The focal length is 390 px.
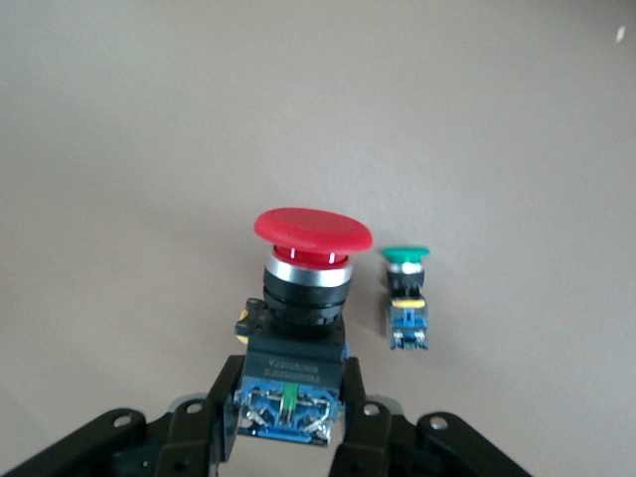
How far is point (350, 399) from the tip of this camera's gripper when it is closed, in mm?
46

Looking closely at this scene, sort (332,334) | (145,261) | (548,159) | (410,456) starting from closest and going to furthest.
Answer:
1. (410,456)
2. (332,334)
3. (548,159)
4. (145,261)

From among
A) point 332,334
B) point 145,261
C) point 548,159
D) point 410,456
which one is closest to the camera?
point 410,456

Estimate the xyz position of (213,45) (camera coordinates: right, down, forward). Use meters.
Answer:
(-0.093, -0.170, 0.332)

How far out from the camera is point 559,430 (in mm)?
318

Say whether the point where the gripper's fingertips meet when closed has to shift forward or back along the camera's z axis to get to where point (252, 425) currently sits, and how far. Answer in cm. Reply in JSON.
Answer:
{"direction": "back", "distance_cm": 2.8}

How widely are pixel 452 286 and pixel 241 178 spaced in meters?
0.202

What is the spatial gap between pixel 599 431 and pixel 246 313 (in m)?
0.338

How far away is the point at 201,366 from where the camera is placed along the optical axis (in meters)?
0.343

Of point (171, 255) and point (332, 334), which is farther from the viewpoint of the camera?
point (171, 255)

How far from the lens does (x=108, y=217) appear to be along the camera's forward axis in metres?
0.346

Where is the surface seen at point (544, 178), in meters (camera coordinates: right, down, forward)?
(0.183, -0.051, 0.312)

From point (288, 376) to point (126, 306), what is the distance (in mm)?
275

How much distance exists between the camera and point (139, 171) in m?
0.342

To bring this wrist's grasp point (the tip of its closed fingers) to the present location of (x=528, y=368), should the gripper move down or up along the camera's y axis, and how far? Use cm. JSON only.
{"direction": "down", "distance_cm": 4.7}

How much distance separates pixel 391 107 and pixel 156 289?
0.259 metres

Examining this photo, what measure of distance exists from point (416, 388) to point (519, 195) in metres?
0.183

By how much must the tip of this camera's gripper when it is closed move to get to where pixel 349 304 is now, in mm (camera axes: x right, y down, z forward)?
(35, -5, 165)

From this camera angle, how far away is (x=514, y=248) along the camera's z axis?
12.44 inches

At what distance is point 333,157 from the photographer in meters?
0.326

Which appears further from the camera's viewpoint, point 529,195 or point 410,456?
point 529,195

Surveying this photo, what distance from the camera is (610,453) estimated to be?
315 mm

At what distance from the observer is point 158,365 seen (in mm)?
347

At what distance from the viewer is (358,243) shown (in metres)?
0.125

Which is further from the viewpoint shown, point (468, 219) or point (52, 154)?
point (52, 154)

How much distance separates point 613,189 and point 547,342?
13.5cm

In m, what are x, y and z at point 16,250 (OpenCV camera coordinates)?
(-0.283, 0.010, 0.355)
